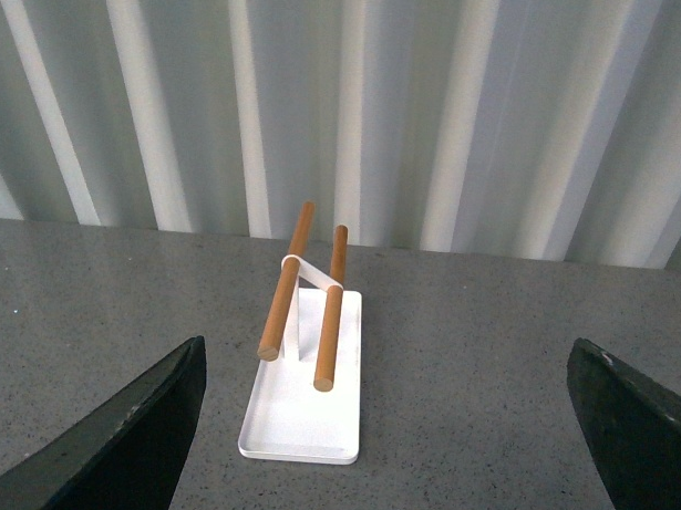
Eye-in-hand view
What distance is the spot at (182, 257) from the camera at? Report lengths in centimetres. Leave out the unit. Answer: 66.9
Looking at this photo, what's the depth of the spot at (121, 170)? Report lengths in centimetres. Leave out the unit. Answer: 72.6
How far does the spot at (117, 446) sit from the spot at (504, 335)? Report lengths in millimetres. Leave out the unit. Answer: 532
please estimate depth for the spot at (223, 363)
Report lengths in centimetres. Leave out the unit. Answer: 48.0
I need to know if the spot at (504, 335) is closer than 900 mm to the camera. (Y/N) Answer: Y
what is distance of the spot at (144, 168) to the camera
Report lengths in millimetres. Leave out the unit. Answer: 706
